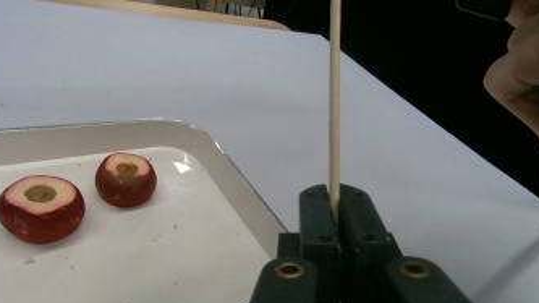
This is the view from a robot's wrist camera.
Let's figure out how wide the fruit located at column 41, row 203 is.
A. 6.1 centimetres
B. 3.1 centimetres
B
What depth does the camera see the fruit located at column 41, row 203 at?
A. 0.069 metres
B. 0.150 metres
B
